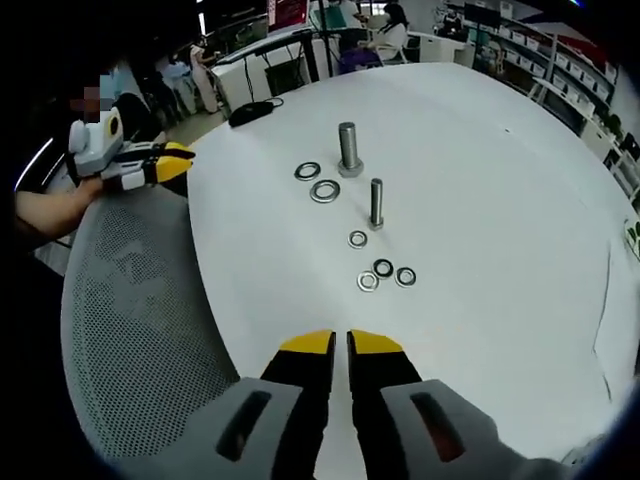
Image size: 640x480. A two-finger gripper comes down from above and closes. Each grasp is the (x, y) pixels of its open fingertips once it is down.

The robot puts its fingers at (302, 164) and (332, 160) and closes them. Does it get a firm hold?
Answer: No

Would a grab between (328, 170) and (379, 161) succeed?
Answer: No

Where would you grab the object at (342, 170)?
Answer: [[334, 148], [363, 145]]

